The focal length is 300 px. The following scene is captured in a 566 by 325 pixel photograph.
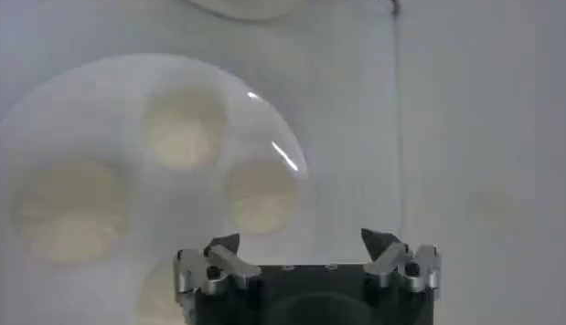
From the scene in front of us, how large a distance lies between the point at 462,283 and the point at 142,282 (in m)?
0.424

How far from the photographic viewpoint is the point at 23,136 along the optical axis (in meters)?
0.242

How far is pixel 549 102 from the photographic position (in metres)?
0.361

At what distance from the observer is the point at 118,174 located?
0.925ft

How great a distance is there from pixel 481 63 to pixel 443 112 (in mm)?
85

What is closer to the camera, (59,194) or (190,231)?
(59,194)

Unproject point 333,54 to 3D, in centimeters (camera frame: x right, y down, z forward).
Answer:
(8.0, -17.2, 47.4)

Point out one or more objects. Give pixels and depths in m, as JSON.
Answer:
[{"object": "baozi", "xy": [260, 197], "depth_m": 0.360}]

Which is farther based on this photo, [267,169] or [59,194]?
[267,169]

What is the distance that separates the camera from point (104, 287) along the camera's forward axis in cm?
26.7

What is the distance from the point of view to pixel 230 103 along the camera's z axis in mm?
348

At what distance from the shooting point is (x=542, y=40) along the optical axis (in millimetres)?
374

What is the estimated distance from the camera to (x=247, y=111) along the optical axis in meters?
0.358

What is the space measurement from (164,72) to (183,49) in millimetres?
47

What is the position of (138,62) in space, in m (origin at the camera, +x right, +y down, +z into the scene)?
(-0.143, -0.099, 0.296)

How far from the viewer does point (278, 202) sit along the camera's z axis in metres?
0.372

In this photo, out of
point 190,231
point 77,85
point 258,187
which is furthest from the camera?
point 258,187

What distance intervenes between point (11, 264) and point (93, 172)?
89 mm
